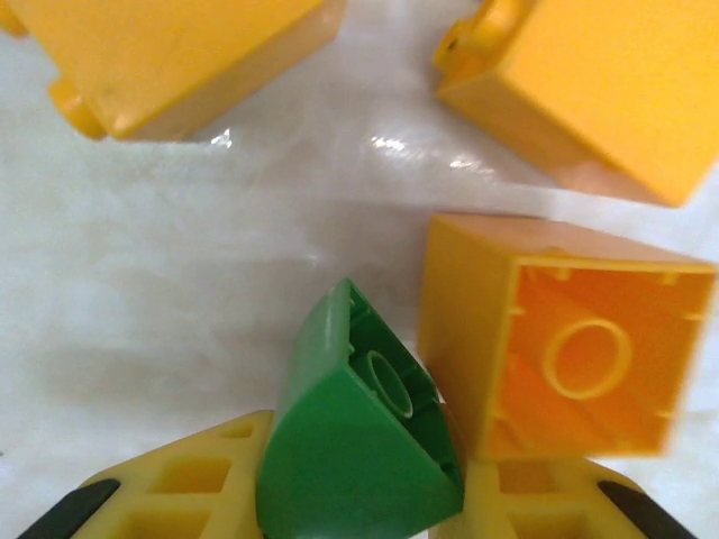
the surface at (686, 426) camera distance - 12 cm
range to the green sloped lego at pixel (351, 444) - 7 cm
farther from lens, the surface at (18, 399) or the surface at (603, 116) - the surface at (18, 399)
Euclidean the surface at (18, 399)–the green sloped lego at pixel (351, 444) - 8 cm
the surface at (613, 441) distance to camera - 7 cm
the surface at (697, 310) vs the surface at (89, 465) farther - the surface at (89, 465)
